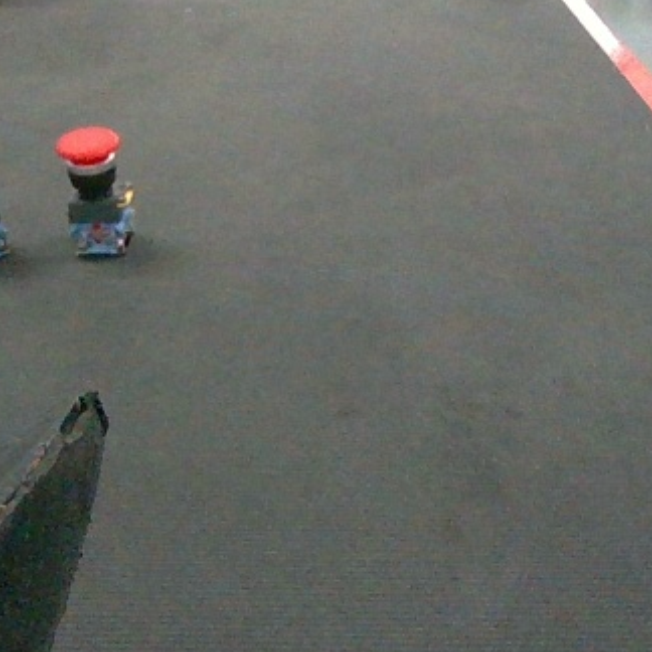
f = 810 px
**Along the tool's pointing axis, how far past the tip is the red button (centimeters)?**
37.4

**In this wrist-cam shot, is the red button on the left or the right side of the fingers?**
left

